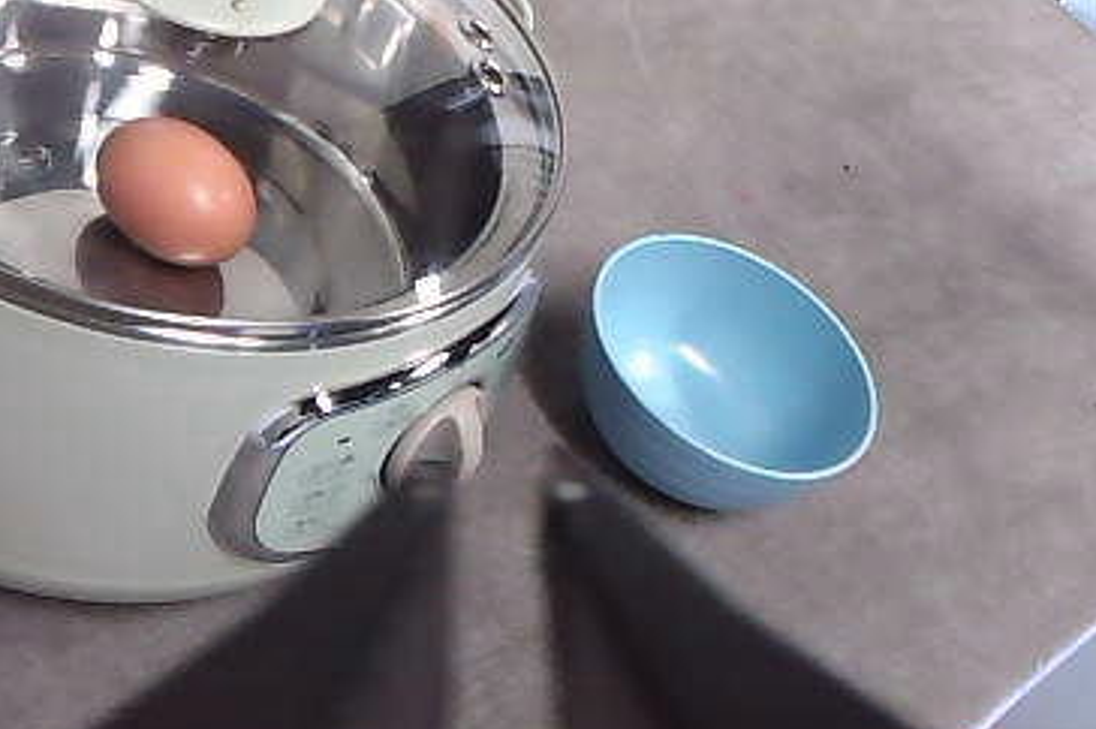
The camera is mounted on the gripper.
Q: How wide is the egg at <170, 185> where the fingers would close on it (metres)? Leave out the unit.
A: 0.050
